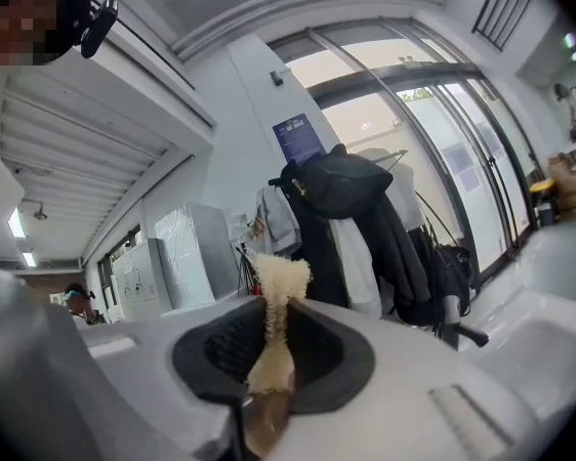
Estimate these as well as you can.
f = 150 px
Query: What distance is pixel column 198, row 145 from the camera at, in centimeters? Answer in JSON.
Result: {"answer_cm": 127.4}
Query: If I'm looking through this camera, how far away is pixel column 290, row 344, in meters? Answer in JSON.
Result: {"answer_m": 0.101}
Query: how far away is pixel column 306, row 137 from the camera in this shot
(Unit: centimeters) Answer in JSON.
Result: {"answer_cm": 112.0}
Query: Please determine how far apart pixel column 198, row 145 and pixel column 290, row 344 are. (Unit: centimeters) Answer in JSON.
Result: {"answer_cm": 174.9}
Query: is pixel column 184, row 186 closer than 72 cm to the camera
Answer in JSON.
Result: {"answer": false}
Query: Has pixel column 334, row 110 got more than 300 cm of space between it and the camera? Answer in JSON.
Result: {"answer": false}
